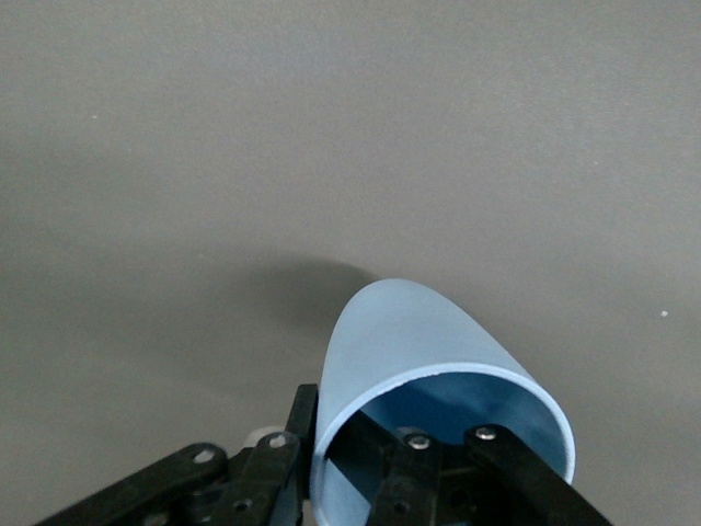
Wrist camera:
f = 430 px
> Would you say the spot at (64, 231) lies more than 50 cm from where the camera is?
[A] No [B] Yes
[A] No
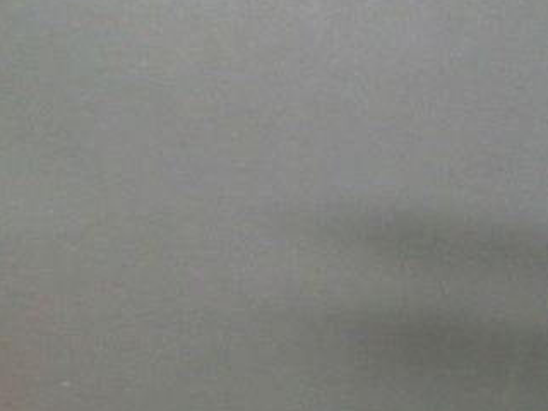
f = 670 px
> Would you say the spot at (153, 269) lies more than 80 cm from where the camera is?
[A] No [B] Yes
[A] No
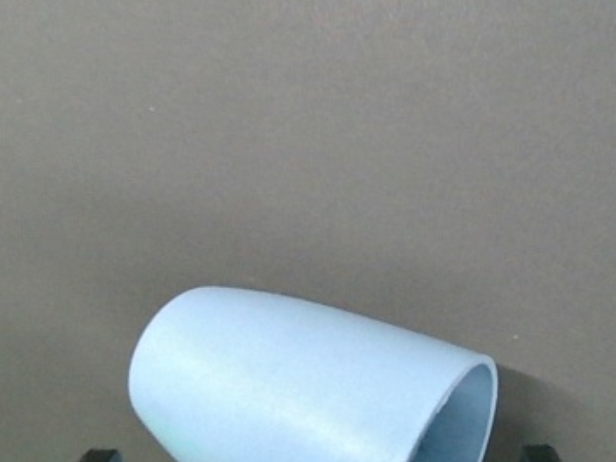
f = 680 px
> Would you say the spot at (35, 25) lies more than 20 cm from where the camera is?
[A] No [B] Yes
[B] Yes
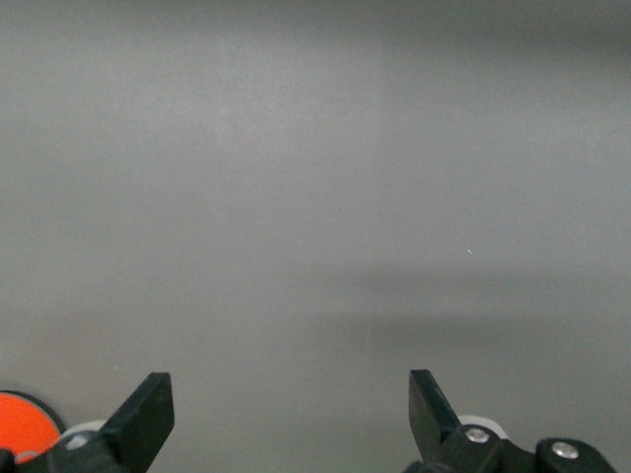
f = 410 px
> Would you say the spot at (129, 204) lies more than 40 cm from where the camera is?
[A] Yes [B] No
[A] Yes
